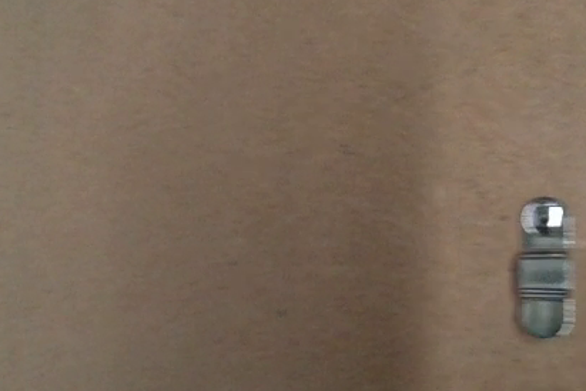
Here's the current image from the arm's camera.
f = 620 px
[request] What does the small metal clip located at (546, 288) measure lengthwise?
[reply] Approximately 2.3 cm
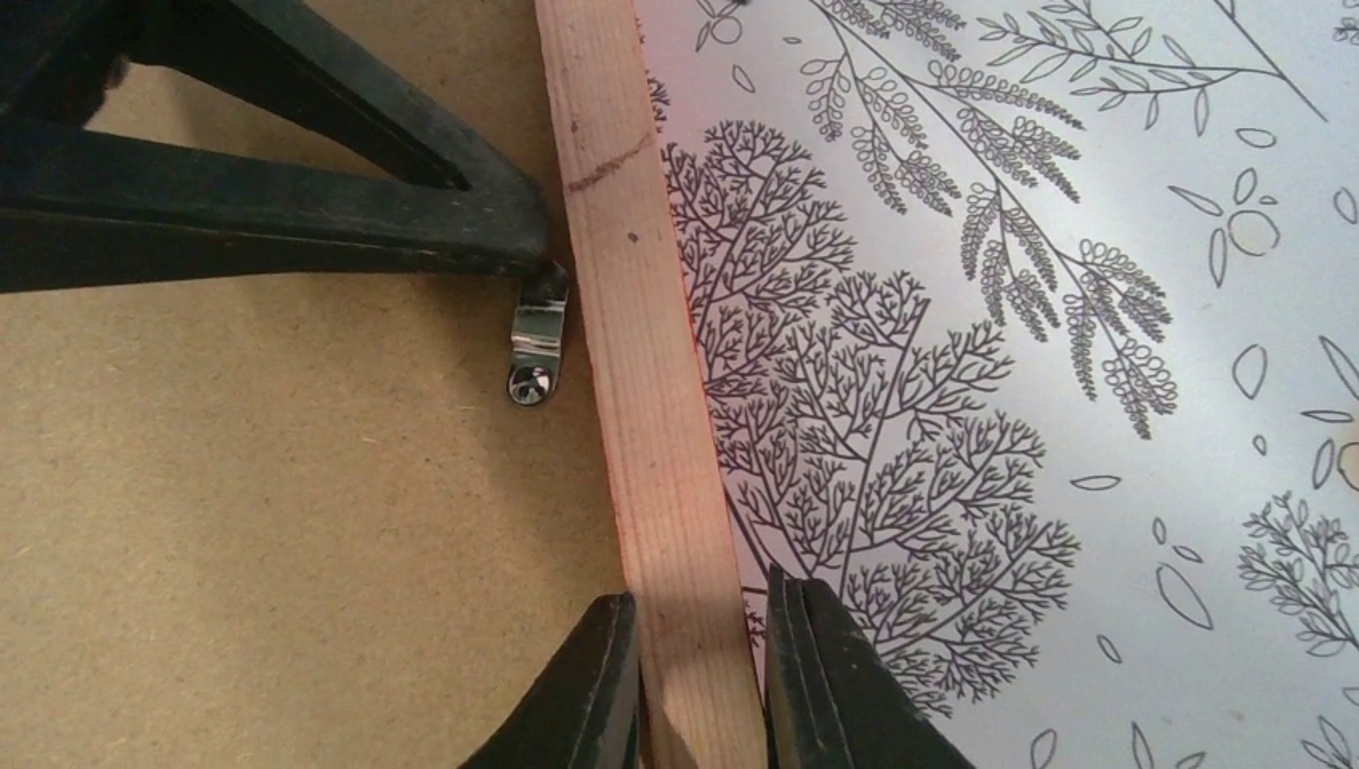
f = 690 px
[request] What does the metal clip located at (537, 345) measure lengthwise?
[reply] Approximately 2.2 cm
